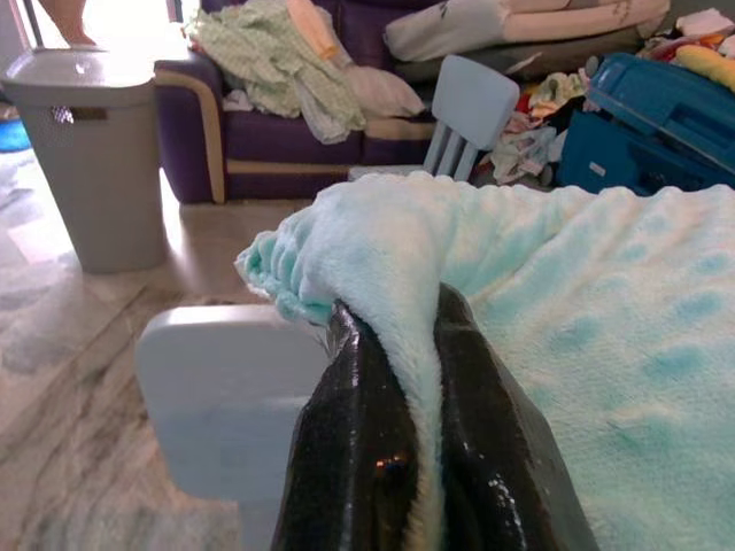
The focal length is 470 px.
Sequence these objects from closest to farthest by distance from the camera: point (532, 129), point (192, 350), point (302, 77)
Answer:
point (192, 350), point (532, 129), point (302, 77)

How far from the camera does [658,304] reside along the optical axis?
0.10 m

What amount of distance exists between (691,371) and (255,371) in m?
0.33

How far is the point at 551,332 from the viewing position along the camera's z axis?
10.6 cm

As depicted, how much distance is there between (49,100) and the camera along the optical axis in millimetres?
1041

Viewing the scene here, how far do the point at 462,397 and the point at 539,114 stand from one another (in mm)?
1447

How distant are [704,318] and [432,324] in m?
0.07

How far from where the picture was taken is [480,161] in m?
1.34

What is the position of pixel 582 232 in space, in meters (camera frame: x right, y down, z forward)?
(0.058, -0.011, 0.130)

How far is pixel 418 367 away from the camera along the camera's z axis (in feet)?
0.21

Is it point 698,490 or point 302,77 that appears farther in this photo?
point 302,77

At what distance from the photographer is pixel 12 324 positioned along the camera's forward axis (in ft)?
3.83

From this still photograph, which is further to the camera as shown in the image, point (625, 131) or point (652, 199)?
point (625, 131)

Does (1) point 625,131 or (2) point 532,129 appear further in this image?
(2) point 532,129

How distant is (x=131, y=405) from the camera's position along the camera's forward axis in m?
1.02

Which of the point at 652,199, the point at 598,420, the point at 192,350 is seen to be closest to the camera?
the point at 598,420

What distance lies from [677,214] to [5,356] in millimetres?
1362

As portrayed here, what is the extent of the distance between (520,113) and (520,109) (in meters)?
0.03

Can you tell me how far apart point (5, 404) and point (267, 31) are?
1.39 meters

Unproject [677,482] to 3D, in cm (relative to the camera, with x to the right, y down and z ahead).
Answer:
(4.9, 3.4, 7.5)

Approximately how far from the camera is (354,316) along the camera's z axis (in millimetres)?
74

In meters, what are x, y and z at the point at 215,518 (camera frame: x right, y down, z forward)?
(-0.293, 0.455, 0.857)

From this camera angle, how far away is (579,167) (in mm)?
1071
